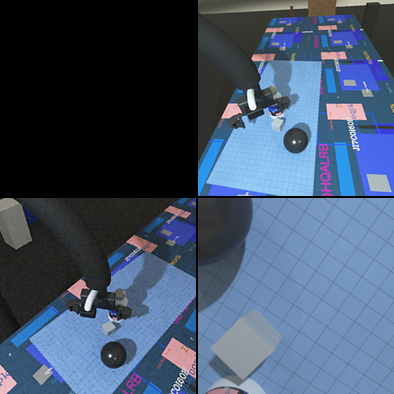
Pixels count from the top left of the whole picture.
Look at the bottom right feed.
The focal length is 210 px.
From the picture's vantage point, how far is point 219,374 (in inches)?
6.35

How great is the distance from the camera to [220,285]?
15.3 centimetres

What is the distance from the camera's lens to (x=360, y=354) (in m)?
0.148

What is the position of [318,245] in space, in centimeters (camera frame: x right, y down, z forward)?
(1.5, -3.5, 14.2)

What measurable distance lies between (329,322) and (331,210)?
0.254 ft

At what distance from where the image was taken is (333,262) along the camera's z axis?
0.467 feet

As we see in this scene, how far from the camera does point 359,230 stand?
0.138 m

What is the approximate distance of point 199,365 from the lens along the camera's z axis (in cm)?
16.2

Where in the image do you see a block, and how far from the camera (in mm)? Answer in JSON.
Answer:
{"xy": [247, 343], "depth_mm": 126}

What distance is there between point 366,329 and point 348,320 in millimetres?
14

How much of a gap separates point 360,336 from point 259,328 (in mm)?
72

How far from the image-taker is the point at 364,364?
148 millimetres

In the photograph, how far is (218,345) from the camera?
128mm

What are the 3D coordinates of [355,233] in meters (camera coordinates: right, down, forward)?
(0.041, -0.043, 0.138)

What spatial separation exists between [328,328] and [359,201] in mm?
89
